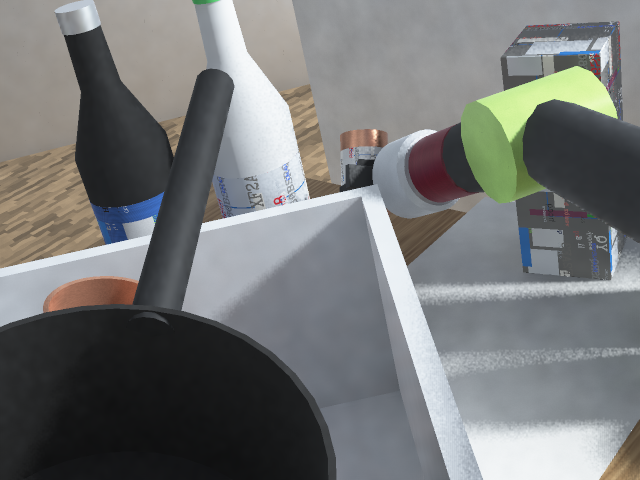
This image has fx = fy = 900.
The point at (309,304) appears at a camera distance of 0.639 m.
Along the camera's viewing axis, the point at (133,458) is 0.436 m out.
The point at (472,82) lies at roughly 1.043 m from the camera.
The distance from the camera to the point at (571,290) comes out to 0.755 m.
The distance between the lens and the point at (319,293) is 0.635 m.
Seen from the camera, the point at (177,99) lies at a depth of 3.161 m.
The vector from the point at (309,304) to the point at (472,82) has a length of 0.498 m.
